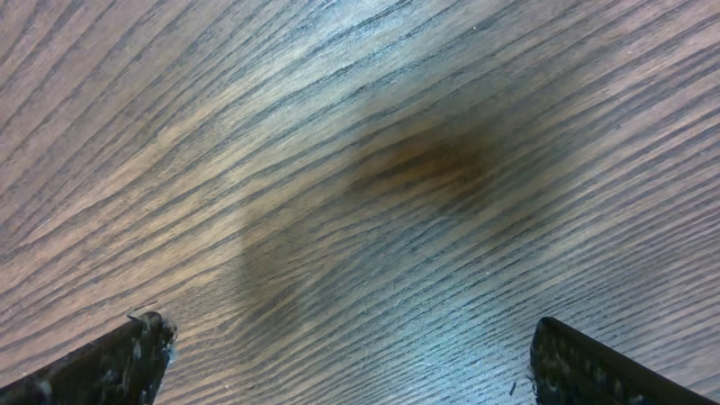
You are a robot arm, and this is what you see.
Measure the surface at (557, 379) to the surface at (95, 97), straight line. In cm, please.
That's roughly 17.1 centimeters.
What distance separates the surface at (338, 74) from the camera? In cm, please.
Around 12.0 centimeters.
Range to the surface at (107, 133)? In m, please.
0.136 meters.
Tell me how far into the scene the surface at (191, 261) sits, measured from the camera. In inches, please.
Maybe 5.7 inches.
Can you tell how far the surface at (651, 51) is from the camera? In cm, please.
Somewhere near 10.5 centimeters.
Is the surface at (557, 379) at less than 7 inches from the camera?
Yep
